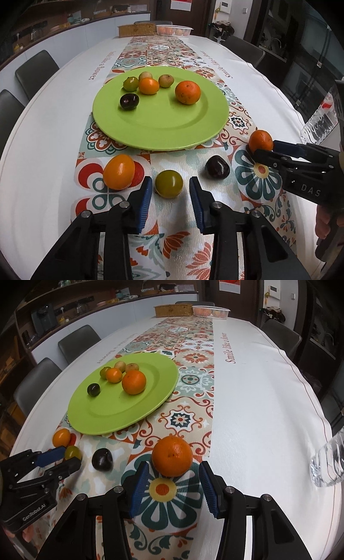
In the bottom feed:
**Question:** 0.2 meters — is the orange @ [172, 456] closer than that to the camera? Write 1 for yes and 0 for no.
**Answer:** 1

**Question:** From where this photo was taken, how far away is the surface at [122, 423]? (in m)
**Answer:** around 0.155 meters

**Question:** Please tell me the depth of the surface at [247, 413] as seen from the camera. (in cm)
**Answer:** around 17.3 centimeters

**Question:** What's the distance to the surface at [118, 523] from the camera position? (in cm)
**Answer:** around 4.7 centimeters

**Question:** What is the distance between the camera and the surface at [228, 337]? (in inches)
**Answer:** around 14.3 inches

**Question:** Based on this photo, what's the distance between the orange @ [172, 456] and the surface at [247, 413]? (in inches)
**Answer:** around 5.2 inches

